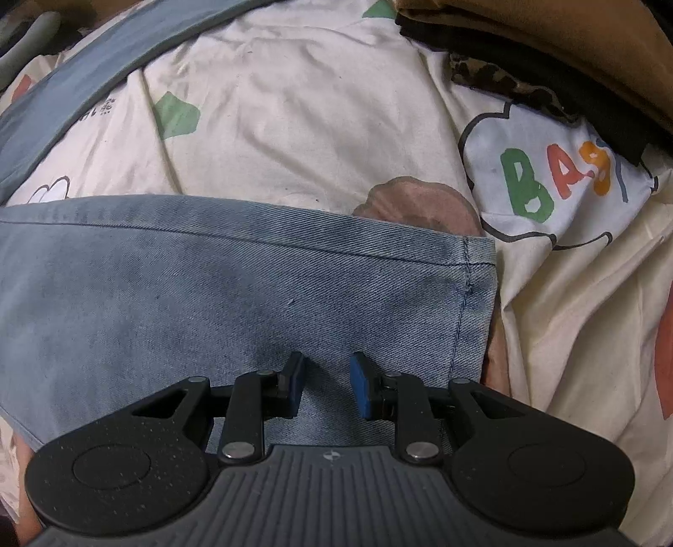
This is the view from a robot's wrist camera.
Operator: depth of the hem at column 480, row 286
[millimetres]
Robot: 140 millimetres or so.
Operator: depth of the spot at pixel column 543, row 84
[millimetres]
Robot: 133 millimetres or so.
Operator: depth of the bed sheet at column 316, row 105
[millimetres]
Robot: 176 millimetres or so.
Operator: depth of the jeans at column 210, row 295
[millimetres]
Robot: 166 millimetres or so.
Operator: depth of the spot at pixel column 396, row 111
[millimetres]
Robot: 162 millimetres or so.
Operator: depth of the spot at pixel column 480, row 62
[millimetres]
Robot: 140 millimetres or so.
